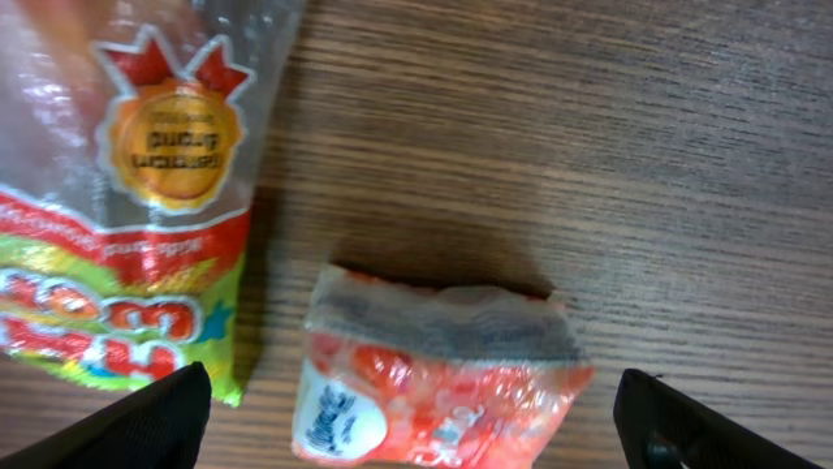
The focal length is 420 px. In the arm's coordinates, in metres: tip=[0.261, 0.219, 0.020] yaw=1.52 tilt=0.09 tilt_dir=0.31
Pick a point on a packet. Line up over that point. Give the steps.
Packet: at (447, 371)
Where the gripper would land: (411, 384)
Offset right in the picture ~ 0.008 m
Offset up in the picture ~ 0.002 m
Picture right, in the arm's axes = (cos(yaw), sin(yaw)) = (cos(1.52), sin(1.52)) = (0.051, 0.999)
Picture up, in the arm's axes = (-sin(yaw), cos(yaw)) = (-0.999, 0.051)
Move = offset right * picture right + offset up * picture up = 0.008 * (0.051, 0.999) + 0.002 * (-0.999, 0.051) = (-0.002, 0.008) m
Target = tip + move = (0.261, 0.219) + (-0.002, 0.008) = (0.259, 0.227) m
Distance to move = sqrt((-0.002)**2 + 0.008**2) = 0.008 m
Lined up before the move (within 0.02 m)? 0.008 < 0.02, so yes
